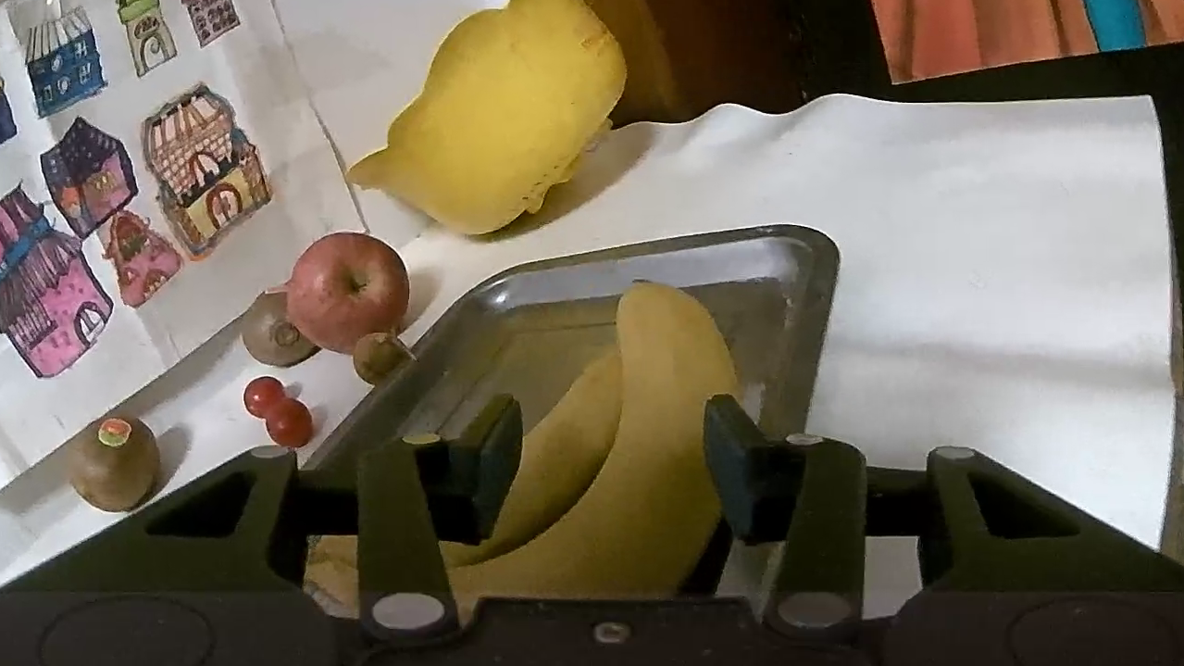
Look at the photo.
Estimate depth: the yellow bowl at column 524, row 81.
15.3 in
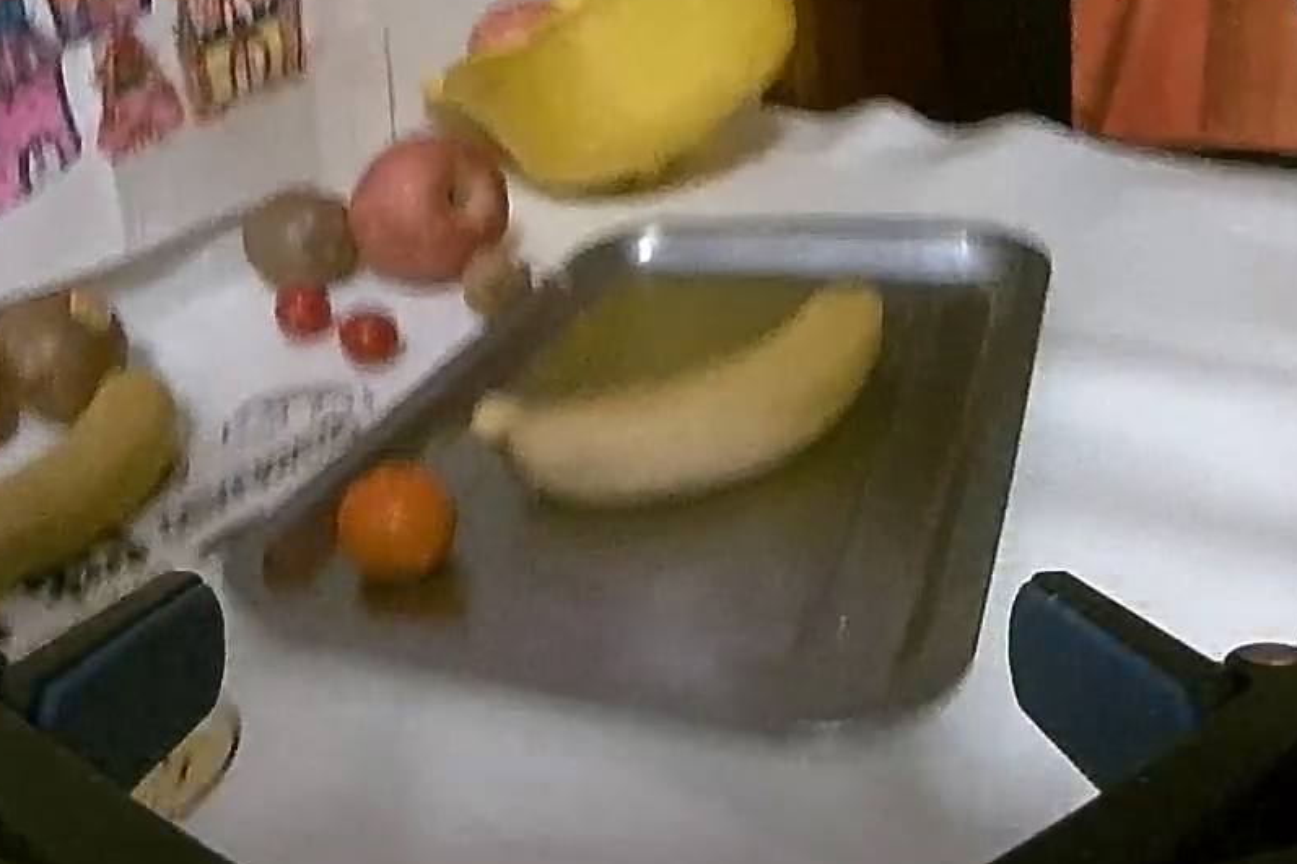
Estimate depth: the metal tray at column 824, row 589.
12.5 in
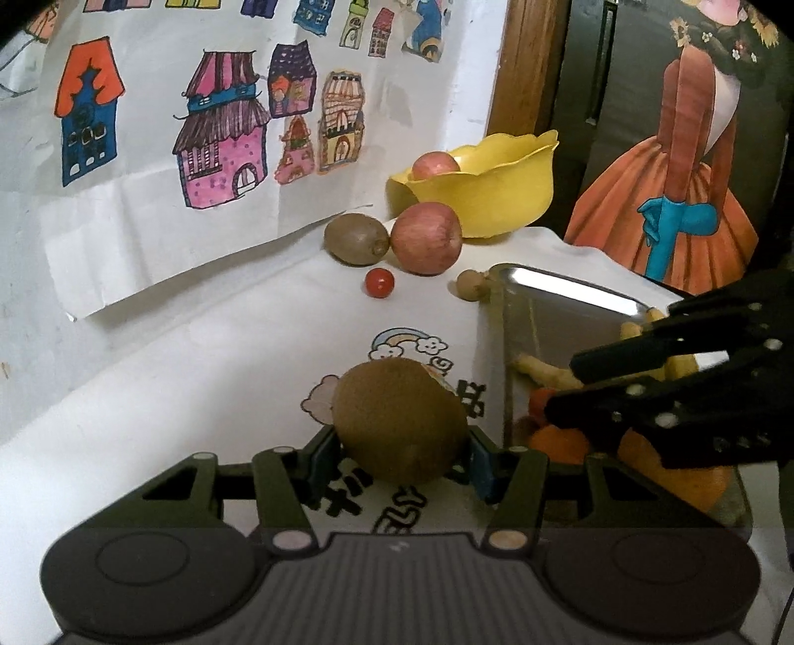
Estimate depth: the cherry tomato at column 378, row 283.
11.5 in
